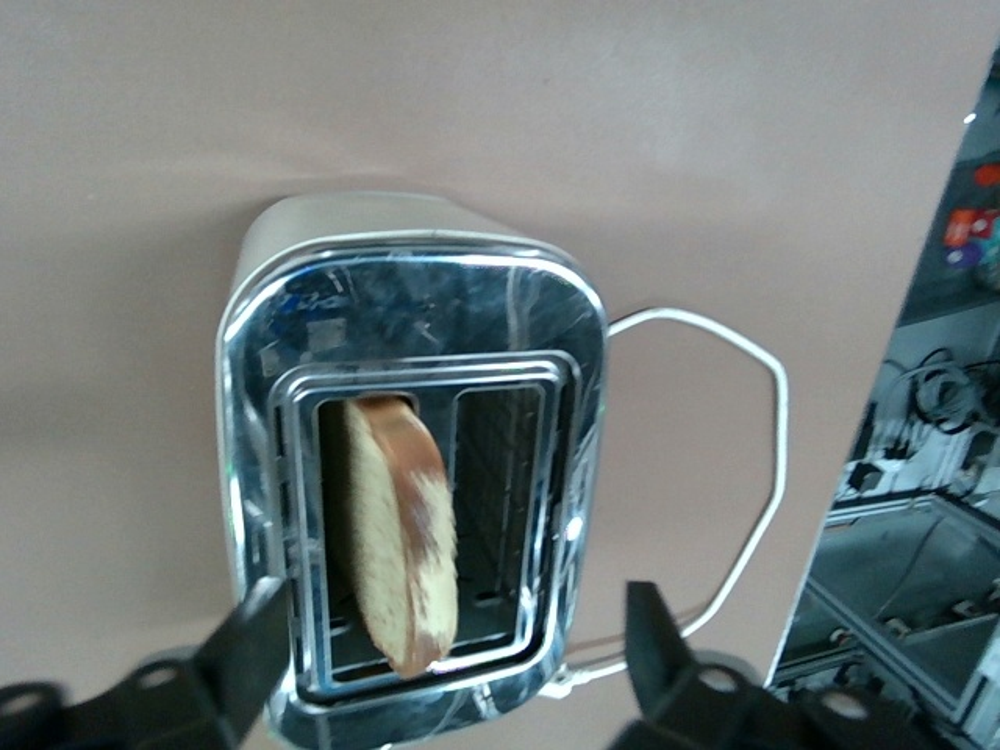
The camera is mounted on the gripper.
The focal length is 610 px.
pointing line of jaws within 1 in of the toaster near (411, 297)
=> No.
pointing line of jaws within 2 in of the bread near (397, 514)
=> Yes.
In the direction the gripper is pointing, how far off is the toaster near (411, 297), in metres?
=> About 0.059 m.
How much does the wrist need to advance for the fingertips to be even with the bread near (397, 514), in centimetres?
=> About 4.3 cm.
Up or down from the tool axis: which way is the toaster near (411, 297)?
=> Up.
